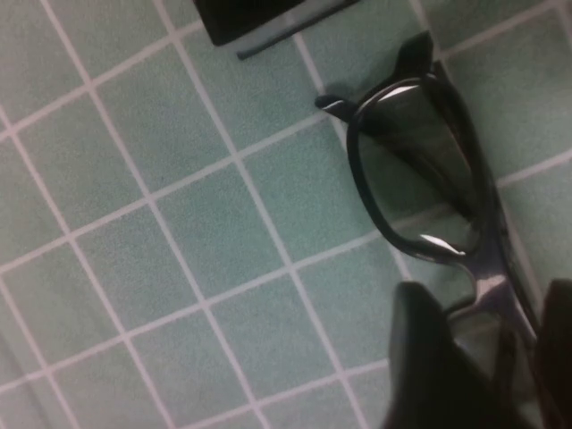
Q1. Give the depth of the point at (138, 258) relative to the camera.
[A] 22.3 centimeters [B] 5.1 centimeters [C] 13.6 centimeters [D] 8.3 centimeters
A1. A

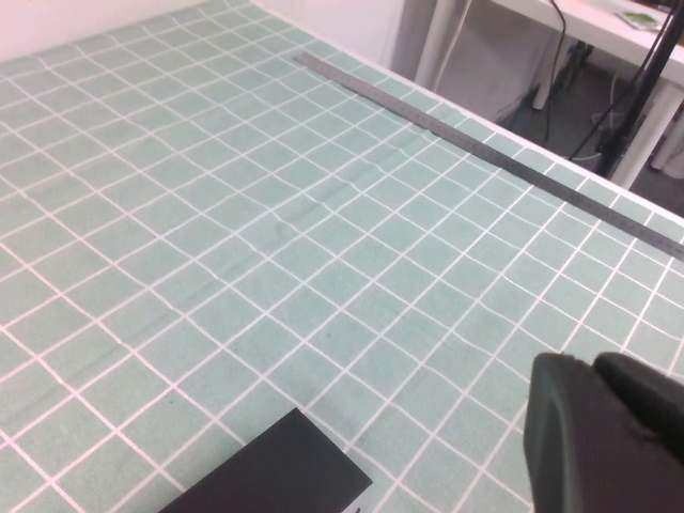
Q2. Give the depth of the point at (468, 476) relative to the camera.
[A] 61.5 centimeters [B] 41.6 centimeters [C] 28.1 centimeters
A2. B

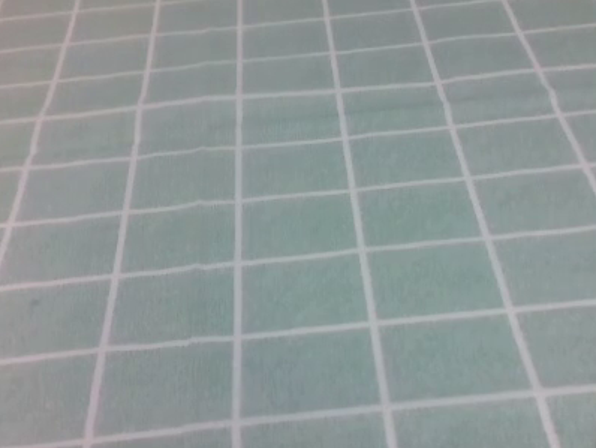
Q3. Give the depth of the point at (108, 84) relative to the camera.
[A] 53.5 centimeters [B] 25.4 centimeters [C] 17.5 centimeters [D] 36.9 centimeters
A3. A

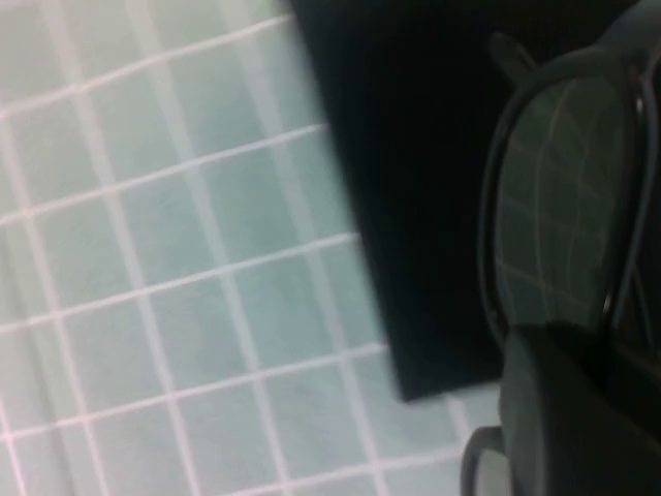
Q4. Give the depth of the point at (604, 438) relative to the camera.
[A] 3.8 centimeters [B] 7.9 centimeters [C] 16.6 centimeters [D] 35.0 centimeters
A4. B

